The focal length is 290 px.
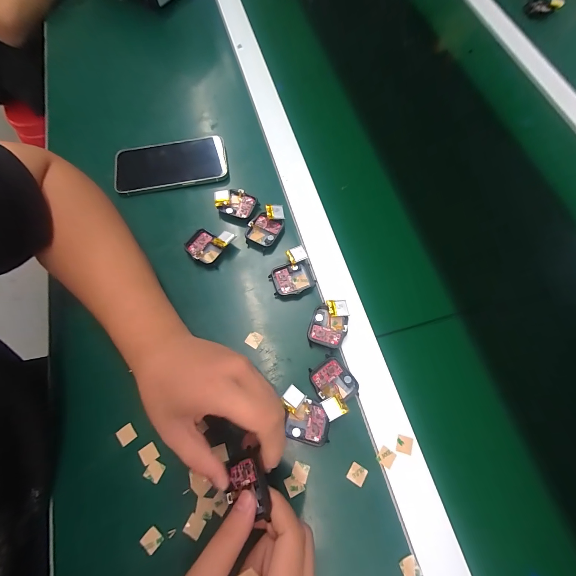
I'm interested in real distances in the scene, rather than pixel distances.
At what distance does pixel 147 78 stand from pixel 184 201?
314mm

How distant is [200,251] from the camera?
0.342 metres

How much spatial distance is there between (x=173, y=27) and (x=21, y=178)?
1.564 ft

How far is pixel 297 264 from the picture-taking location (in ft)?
1.093

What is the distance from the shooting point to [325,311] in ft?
1.036

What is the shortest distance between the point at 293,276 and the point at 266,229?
0.068m

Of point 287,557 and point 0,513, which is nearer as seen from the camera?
point 287,557

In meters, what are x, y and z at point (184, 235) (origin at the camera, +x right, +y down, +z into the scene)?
(-0.127, -0.064, 0.357)

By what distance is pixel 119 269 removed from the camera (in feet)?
0.924

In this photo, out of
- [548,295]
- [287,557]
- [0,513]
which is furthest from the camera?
[548,295]

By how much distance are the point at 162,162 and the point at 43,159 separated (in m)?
0.130

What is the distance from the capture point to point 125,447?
0.279 metres

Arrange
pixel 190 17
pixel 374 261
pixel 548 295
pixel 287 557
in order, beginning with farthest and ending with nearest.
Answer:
pixel 374 261
pixel 548 295
pixel 190 17
pixel 287 557

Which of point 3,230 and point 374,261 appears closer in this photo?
point 3,230

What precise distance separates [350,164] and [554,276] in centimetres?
52.6

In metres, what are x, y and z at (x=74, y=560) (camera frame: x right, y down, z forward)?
(-0.182, 0.232, 0.249)

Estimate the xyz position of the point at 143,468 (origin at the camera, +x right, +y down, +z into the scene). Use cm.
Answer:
(-13.6, 17.0, 27.4)

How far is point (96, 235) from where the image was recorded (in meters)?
0.284

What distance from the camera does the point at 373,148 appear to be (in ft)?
2.348

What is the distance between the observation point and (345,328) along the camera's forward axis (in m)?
0.304

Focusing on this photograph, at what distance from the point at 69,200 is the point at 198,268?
13.8cm

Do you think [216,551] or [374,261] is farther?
[374,261]

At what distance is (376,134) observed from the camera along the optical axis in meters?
0.685
